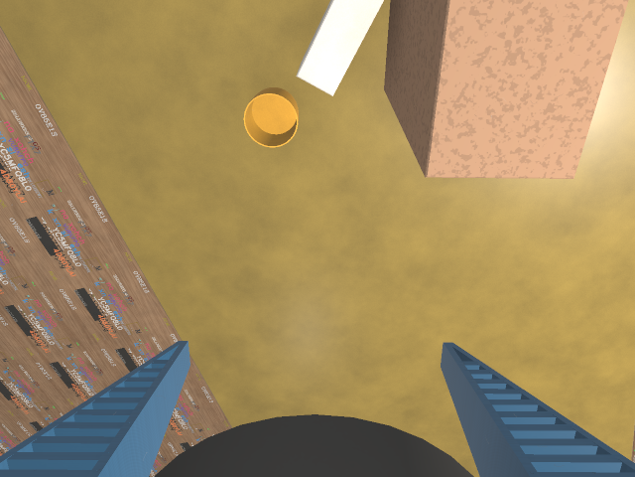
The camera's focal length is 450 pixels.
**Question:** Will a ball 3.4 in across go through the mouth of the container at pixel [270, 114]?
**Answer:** no

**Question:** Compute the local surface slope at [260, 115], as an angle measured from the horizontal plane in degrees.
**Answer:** 0 deg

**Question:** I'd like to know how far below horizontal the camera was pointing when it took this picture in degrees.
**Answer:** 60 deg

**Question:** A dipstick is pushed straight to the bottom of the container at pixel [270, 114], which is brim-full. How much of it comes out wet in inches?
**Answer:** 1.1 in

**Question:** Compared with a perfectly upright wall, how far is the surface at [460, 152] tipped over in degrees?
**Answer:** 90 deg

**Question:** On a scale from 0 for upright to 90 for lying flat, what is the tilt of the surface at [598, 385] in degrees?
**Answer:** 90 deg

